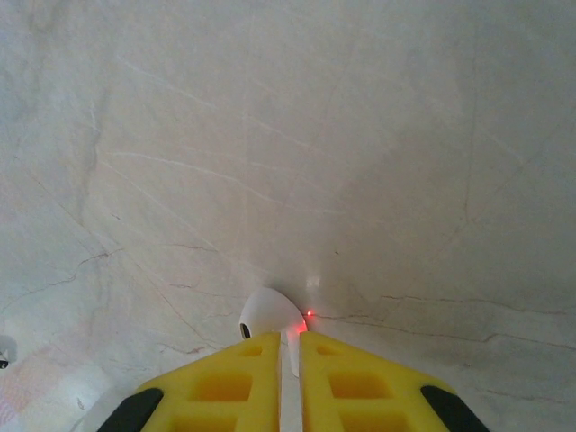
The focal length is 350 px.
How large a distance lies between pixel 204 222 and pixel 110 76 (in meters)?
0.052

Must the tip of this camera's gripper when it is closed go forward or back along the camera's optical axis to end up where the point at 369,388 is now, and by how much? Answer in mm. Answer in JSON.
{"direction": "back", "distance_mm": 22}

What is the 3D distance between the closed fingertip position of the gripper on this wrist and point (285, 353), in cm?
2.5

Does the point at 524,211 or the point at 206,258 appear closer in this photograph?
the point at 524,211

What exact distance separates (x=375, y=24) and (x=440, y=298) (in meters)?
0.060

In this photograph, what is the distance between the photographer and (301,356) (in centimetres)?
7.8

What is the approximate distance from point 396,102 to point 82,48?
3.72 inches

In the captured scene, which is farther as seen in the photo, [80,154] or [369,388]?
[80,154]

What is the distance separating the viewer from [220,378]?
71mm

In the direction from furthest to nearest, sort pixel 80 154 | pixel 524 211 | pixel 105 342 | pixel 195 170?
pixel 105 342
pixel 80 154
pixel 195 170
pixel 524 211

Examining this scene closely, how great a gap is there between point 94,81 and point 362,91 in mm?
84

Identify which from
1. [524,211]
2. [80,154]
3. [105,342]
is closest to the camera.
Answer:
[524,211]

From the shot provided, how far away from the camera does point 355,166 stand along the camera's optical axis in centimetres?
7.9

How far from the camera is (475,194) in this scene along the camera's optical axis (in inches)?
2.74

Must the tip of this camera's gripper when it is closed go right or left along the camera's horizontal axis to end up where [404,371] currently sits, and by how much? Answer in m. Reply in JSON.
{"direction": "right", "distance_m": 0.022}

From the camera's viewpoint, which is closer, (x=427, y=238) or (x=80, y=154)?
(x=427, y=238)

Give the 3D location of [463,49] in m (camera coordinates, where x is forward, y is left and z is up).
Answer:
(0.061, -0.031, 0.029)

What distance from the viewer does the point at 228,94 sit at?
0.287ft

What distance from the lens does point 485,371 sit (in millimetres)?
83

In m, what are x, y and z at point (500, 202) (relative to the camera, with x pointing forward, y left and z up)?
(0.068, -0.042, 0.003)

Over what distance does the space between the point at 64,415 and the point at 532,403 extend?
311 millimetres

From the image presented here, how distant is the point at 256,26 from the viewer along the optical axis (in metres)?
0.077

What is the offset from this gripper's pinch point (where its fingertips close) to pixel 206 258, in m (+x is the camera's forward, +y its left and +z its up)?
(0.023, 0.027, 0.021)

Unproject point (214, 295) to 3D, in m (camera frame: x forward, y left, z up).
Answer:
(0.121, 0.024, -0.027)

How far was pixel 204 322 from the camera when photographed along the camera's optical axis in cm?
13.1

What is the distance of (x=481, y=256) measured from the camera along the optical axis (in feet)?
0.241
